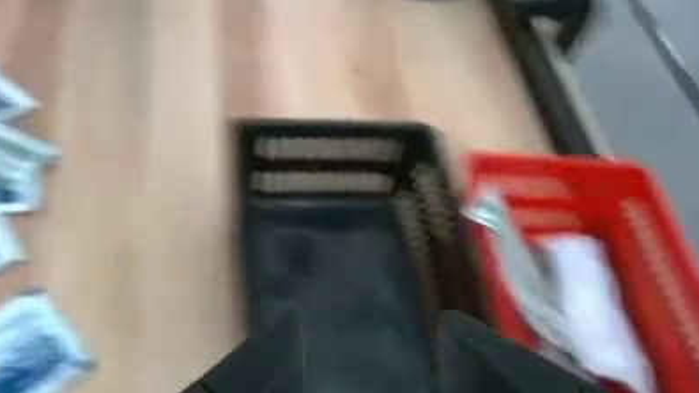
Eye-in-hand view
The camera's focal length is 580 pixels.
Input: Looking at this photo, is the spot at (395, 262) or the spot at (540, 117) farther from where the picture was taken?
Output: the spot at (540, 117)
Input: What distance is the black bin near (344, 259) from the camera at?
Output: 319 mm
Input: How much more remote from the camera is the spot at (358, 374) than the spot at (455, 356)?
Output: 187 mm
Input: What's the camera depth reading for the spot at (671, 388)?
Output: 297 mm
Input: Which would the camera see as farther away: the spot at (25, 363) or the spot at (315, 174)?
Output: the spot at (315, 174)
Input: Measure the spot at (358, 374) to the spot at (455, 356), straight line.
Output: 198 mm
